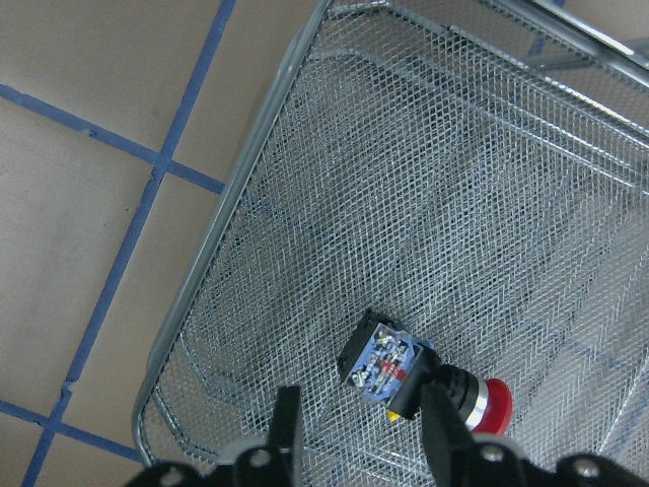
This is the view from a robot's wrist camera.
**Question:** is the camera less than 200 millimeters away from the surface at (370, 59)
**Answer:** Nope.

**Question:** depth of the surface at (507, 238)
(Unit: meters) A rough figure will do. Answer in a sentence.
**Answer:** The distance from the camera to the surface at (507, 238) is 0.38 meters.

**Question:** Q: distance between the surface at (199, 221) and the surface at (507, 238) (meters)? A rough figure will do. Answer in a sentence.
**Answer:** Taking depth into account, the surface at (199, 221) and the surface at (507, 238) are 0.25 meters apart.

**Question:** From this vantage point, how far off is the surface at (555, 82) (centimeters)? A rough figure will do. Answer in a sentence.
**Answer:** Along the camera's viewing axis, the surface at (555, 82) is 24 centimeters out.

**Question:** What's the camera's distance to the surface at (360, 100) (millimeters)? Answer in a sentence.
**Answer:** The surface at (360, 100) appears at a camera distance of 356 millimeters.

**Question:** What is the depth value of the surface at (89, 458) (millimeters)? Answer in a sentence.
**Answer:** From the viewpoint of this photo, the surface at (89, 458) is 397 millimeters away.

